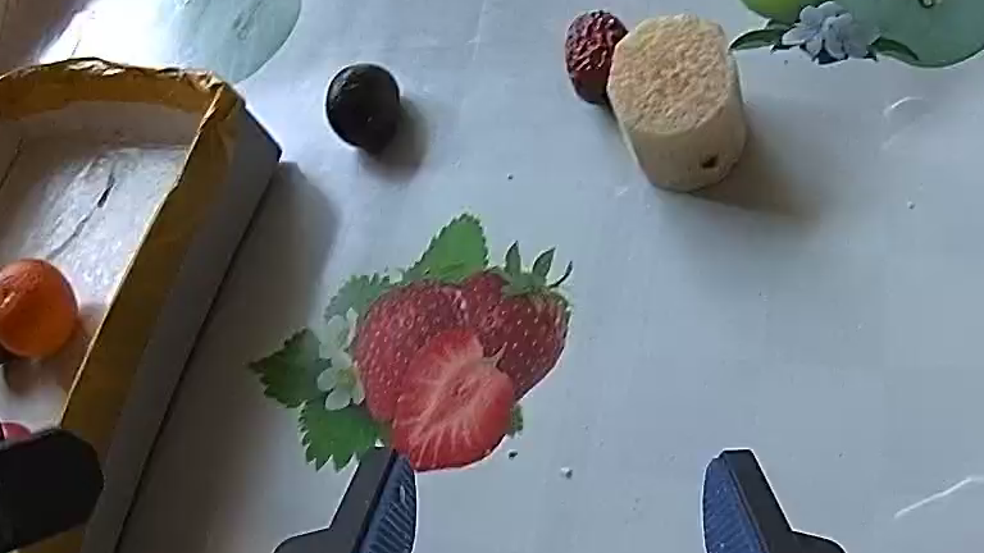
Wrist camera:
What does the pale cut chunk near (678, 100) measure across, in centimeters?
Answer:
3.3 centimeters
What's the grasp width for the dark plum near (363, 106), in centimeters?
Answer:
2.8 centimeters
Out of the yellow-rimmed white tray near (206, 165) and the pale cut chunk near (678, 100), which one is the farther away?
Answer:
the yellow-rimmed white tray
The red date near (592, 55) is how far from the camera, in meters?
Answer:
0.221 meters
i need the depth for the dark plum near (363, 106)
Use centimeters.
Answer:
23.9 centimeters
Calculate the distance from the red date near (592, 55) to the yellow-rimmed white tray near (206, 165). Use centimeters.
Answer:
12.0 centimeters
